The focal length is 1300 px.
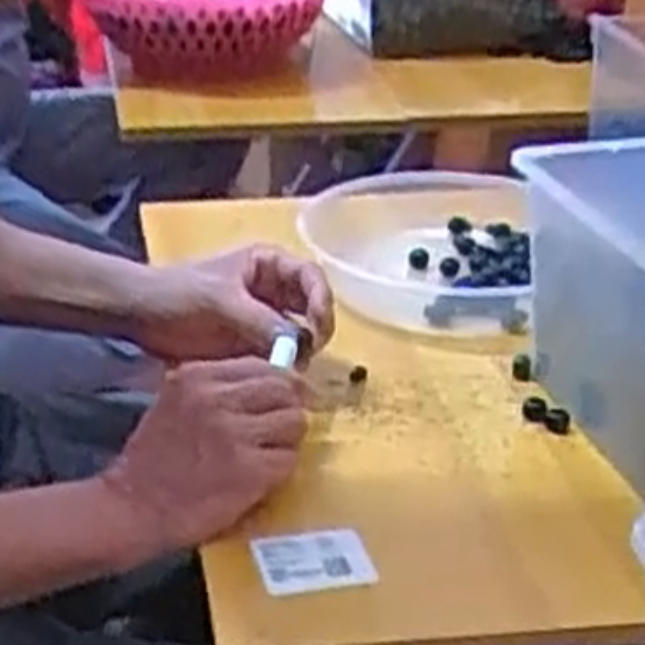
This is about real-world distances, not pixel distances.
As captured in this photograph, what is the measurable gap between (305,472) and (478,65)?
0.943 m

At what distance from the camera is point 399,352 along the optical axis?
0.885 m

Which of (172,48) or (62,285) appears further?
(172,48)

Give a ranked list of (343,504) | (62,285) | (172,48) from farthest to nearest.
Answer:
(172,48) → (62,285) → (343,504)

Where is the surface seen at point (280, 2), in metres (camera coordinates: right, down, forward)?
(-0.045, -0.324, 1.384)

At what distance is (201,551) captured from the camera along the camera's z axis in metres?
0.675

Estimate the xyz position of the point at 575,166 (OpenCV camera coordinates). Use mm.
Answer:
(165, -100, 894)

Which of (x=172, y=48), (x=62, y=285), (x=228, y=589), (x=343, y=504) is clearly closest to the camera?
(x=228, y=589)

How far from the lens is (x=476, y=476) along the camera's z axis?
77.9 centimetres

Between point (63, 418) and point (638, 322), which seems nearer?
point (638, 322)

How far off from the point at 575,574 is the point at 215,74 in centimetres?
91.4

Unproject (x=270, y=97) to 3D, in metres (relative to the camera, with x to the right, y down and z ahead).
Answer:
(-0.056, -0.230, 1.379)

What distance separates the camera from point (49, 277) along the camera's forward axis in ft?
2.908

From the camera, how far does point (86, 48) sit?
2214 millimetres

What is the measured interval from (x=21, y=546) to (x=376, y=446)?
250 mm

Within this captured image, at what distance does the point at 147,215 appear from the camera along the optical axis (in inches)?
44.08

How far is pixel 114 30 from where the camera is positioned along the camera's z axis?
4.638ft

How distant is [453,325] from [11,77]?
2.562 ft

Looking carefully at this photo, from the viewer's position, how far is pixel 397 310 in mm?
941

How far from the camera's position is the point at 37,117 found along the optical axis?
1507 millimetres

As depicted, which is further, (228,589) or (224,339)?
(224,339)

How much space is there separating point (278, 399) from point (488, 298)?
0.254 m

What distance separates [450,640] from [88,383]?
0.371 metres
